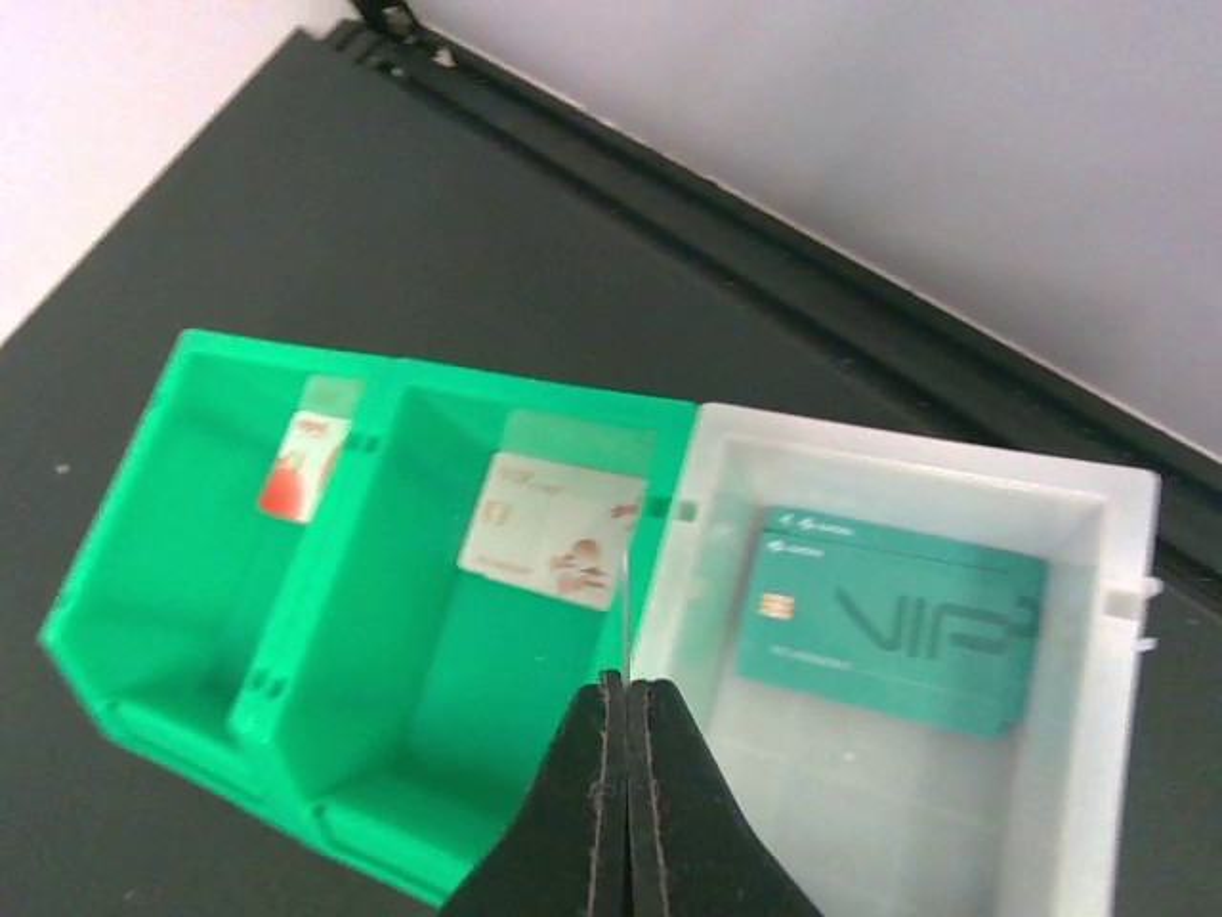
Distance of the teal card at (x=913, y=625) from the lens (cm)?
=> 25.3 cm
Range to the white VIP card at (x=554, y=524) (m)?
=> 0.315 m
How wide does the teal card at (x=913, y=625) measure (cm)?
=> 6.2 cm
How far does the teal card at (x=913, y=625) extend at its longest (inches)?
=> 3.7 in
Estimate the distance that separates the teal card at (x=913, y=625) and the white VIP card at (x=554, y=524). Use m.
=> 0.143 m
